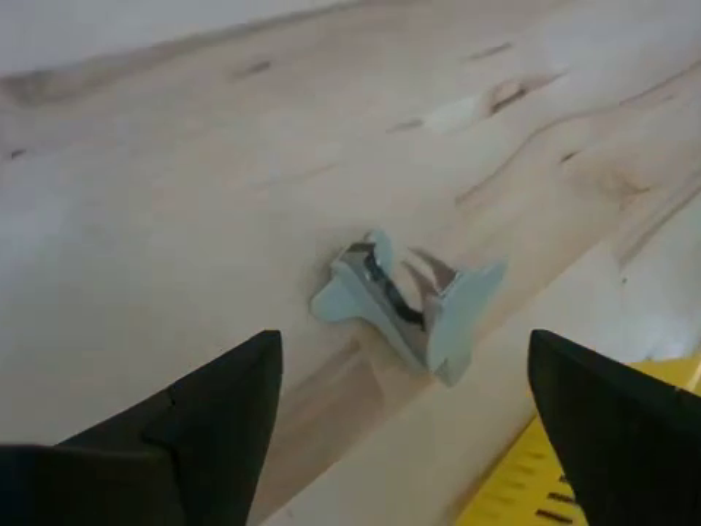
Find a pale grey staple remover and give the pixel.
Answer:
(397, 298)

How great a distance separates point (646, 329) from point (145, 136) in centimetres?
25.1

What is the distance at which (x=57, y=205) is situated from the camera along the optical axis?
114 millimetres

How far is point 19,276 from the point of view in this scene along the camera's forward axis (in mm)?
109

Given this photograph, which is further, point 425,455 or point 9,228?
point 425,455

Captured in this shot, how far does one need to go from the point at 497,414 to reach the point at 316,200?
0.362 ft

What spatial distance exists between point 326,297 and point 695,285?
0.249m

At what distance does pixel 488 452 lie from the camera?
18.0 centimetres

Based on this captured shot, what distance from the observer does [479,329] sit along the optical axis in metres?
0.181

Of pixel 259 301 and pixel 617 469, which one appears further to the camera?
pixel 259 301

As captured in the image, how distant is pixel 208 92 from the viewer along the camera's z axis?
0.438 feet

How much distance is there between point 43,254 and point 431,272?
0.117 meters

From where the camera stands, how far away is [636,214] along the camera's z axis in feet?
0.803

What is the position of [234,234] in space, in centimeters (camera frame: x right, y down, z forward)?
(-3.3, -0.8, 13.5)

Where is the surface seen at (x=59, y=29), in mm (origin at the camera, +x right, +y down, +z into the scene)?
(-70, -56, 116)

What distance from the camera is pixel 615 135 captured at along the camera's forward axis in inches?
9.42

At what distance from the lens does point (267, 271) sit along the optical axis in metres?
0.139

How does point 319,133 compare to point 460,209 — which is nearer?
point 319,133
